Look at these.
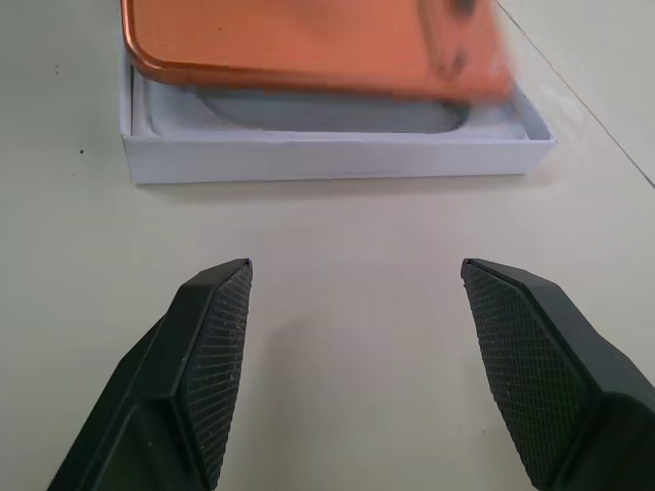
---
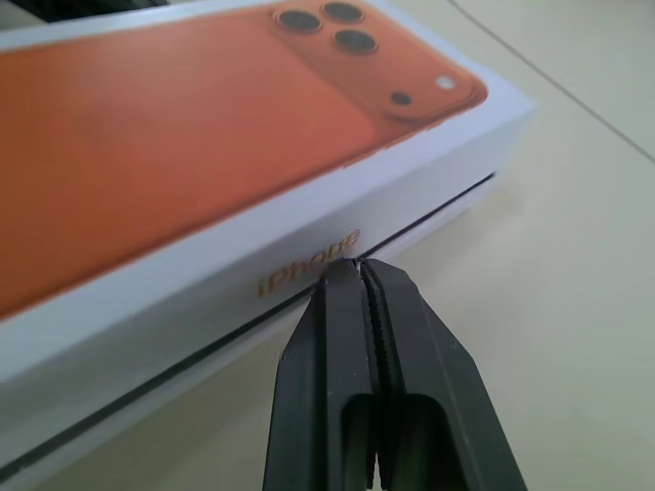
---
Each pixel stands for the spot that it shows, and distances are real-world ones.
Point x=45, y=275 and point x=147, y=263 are 16 mm apart.
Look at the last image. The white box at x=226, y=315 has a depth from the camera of 84 mm.
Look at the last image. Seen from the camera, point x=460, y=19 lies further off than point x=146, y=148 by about 157 mm.
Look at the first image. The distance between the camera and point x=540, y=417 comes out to 67 mm.
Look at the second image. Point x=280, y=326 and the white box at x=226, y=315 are 23 mm apart.
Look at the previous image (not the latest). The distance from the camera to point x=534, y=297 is 72 mm.
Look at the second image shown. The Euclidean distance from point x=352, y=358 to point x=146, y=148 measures 62 mm.
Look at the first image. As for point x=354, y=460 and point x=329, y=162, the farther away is point x=329, y=162.
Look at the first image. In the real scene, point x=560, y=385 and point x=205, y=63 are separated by 130 mm, point to point.
